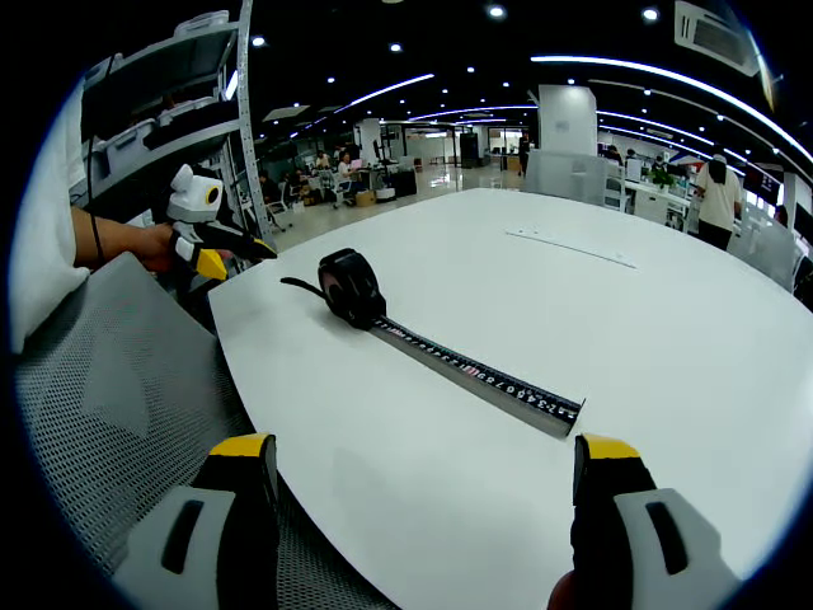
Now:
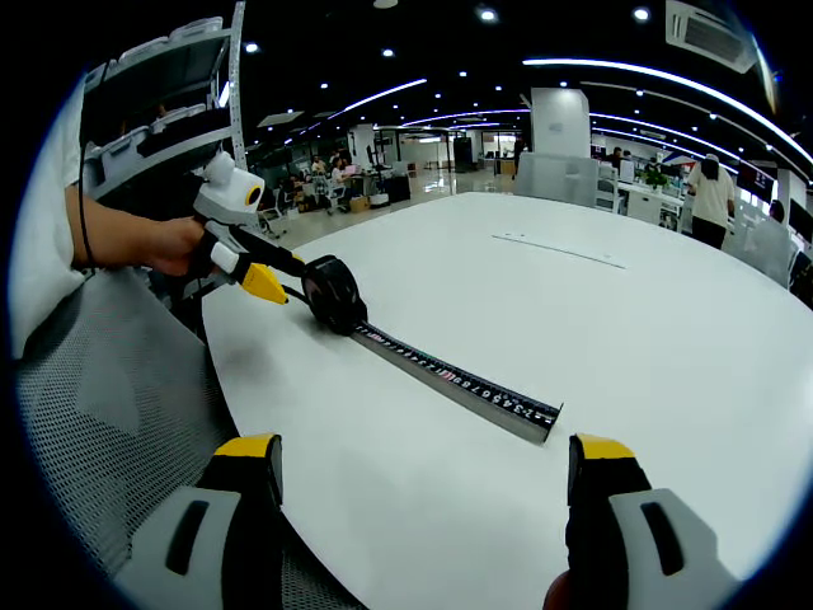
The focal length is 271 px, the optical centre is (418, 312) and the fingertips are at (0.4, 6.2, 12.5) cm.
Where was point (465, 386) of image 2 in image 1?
[489, 382]
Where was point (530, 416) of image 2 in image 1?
[554, 411]
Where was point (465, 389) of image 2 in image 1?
[489, 384]
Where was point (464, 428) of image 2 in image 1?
[484, 424]
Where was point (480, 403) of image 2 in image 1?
[504, 398]
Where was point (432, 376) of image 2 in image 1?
[455, 371]
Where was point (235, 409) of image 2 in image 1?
[247, 401]
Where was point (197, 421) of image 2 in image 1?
[208, 414]
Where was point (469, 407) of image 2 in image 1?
[492, 402]
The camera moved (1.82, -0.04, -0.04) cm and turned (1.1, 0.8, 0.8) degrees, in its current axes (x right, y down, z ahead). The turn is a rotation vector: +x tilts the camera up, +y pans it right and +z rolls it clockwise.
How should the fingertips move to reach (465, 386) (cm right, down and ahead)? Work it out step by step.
Same point in image 1: (489, 382)
Lens distortion: too large to triangulate
Estimated depth ≈ 21.8 cm
Right of the camera ≈ 4.0 cm
Down from the camera ≈ 6.2 cm
Offset = (right, down, depth) - fingertips = (4.0, 6.2, 21.8) - (0.4, 6.2, 12.5) = (3.6, 0.0, 9.3) cm
Would closing now pinch that exact spot? no
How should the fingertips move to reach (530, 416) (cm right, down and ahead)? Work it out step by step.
Same point in image 1: (554, 411)
Lens distortion: too large to triangulate
Estimated depth ≈ 17.8 cm
Right of the camera ≈ 8.4 cm
Down from the camera ≈ 7.7 cm
Offset = (right, down, depth) - fingertips = (8.4, 7.7, 17.8) - (0.4, 6.2, 12.5) = (8.0, 1.5, 5.3) cm
Would closing now pinch that exact spot? no
